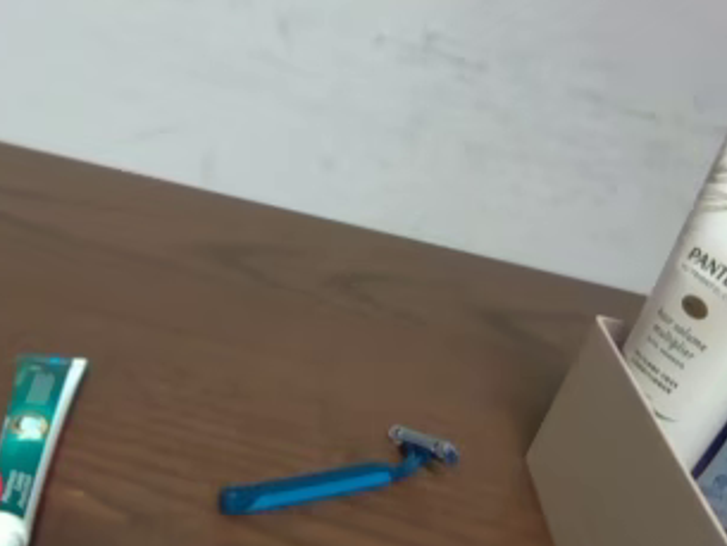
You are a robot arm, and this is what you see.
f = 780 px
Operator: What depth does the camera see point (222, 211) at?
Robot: 586 mm
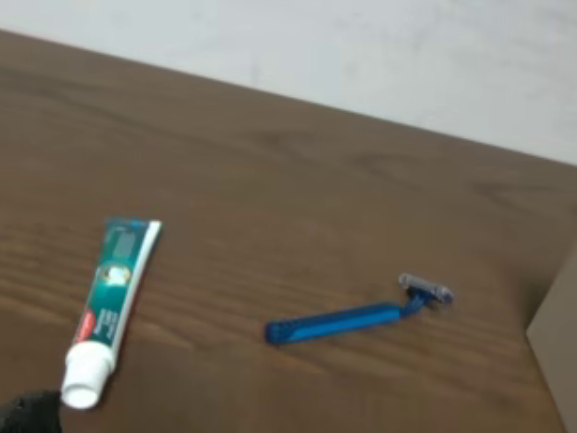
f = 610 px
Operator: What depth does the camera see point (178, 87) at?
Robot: 581 mm
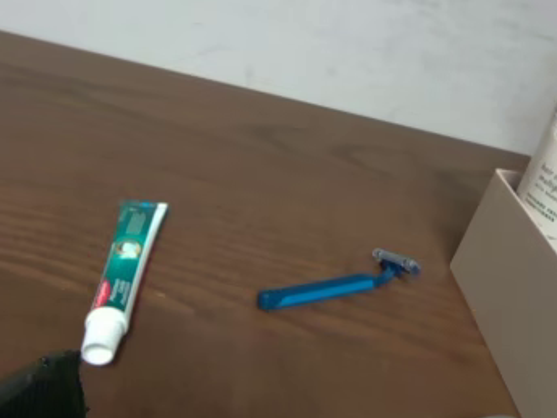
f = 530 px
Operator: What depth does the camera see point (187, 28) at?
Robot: 580 mm
